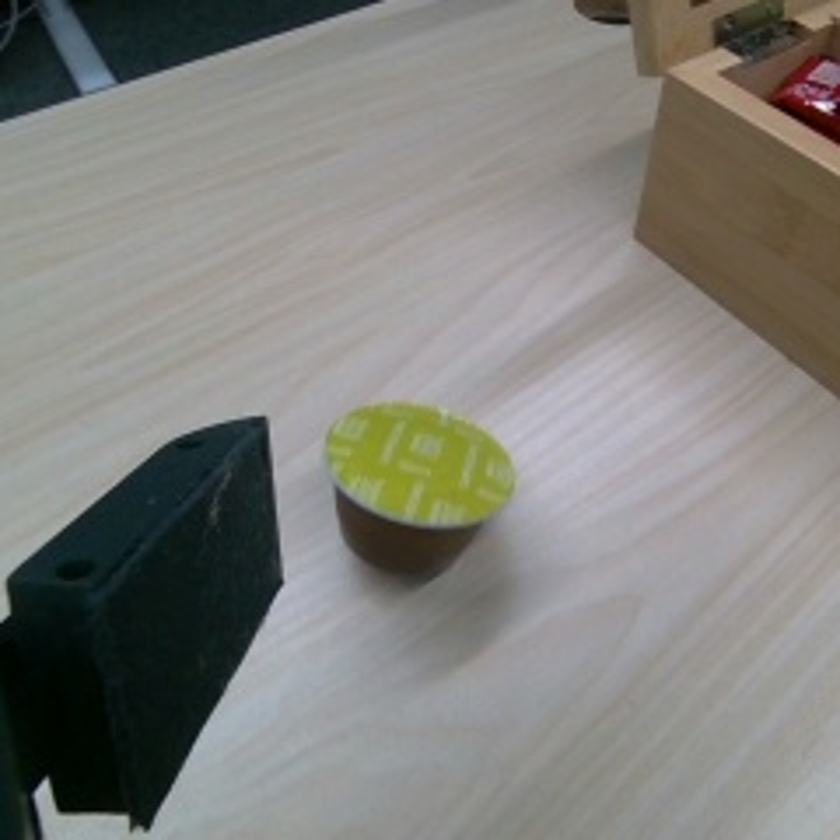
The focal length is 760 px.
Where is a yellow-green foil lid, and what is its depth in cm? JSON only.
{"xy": [421, 467], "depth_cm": 20.9}
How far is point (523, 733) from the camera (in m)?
0.200
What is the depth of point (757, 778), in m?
0.195
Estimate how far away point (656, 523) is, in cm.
24.0
